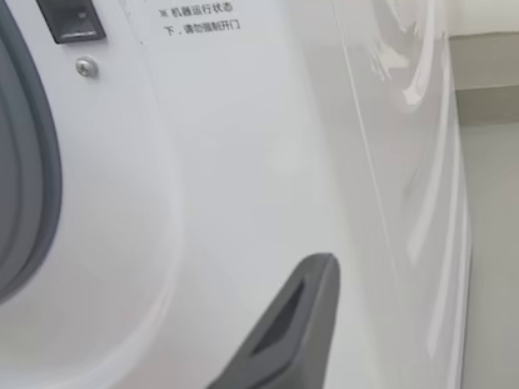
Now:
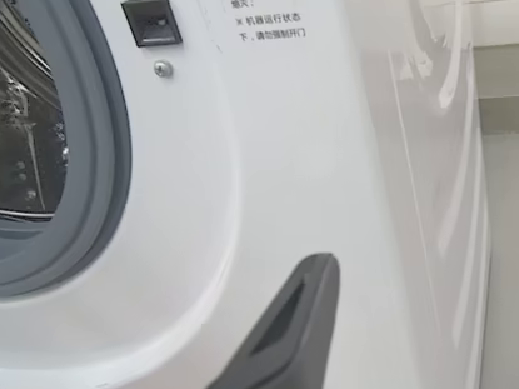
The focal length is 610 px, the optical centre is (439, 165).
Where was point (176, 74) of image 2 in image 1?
[101, 73]
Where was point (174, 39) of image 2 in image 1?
[96, 34]
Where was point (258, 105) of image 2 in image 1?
[192, 107]
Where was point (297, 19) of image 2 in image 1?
[228, 9]
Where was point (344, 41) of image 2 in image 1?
[284, 34]
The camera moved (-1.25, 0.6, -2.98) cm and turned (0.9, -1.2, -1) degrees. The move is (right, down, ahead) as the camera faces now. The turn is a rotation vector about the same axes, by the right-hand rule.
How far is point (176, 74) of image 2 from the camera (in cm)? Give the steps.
Same point in image 1: (101, 73)
Lens distortion: small
Corrected for the turn = (101, 73) rotated by (-0.9, 1.2, 1) degrees = (120, 78)
Disparity in x = 120 - 176 = -56 px
Pixels from centre = 120 - 439 = -319 px
Depth = (focal length * move right - pixels from centre * move ahead) / disparity = (610 * (-1.25) - (-319) * (-2.98)) / (-56) = (-762.5 - 950.62) / (-56) = -1713.12 / (-56) = 30.6 cm
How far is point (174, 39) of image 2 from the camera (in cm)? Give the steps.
Same point in image 1: (96, 34)
Lens distortion: small
Corrected for the turn = (96, 34) rotated by (-0.9, 1.2, 1) degrees = (116, 40)
Disparity in x = 116 - 174 = -58 px
Pixels from centre = 116 - 439 = -323 px
Depth = (focal length * move right - pixels from centre * move ahead) / disparity = (610 * (-1.25) - (-323) * (-2.98)) / (-58) = (-762.5 - 962.54) / (-58) = -1725.04 / (-58) = 29.7 cm
